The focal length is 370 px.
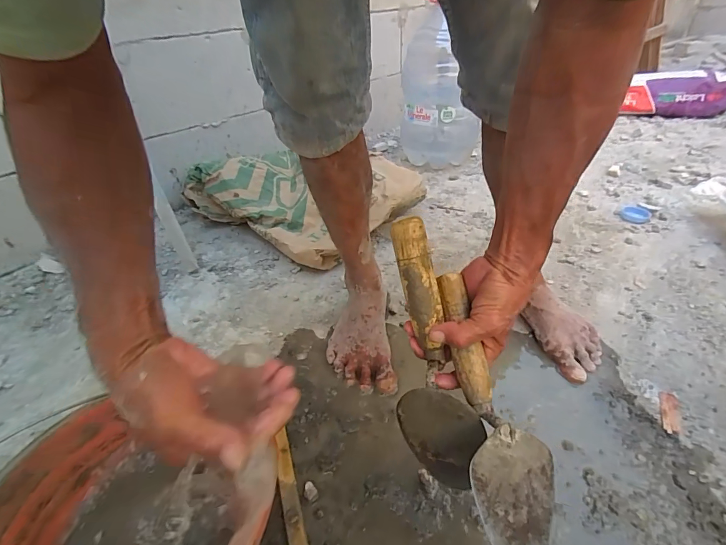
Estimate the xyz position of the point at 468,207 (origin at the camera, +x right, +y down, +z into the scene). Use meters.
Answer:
(0.283, -0.173, 1.001)

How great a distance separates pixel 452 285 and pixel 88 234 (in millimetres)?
321

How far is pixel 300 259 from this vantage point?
2.625ft

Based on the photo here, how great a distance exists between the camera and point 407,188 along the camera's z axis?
0.883 m

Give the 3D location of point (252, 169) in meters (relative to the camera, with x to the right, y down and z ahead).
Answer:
(-0.276, -0.257, 0.938)

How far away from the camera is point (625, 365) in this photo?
57.6cm

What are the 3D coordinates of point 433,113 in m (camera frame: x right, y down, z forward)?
(0.205, -0.461, 1.085)

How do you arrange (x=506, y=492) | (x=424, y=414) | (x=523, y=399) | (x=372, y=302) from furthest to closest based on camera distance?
(x=372, y=302)
(x=523, y=399)
(x=424, y=414)
(x=506, y=492)

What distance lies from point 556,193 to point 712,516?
401mm

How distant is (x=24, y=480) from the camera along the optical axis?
33.5 cm

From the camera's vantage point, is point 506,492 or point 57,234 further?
point 506,492

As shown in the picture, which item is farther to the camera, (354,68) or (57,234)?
(354,68)

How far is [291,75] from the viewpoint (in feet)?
1.227

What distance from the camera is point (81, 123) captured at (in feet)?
0.916

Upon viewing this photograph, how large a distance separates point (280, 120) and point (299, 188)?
1.516ft

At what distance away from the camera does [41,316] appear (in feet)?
2.484

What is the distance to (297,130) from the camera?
1.424 feet

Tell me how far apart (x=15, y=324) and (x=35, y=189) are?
0.667m

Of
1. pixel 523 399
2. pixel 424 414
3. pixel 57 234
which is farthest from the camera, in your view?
pixel 523 399

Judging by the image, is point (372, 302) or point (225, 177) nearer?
point (372, 302)

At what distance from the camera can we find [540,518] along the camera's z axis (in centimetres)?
31.3

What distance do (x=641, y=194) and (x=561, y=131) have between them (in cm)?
92.8

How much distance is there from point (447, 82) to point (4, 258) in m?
1.294
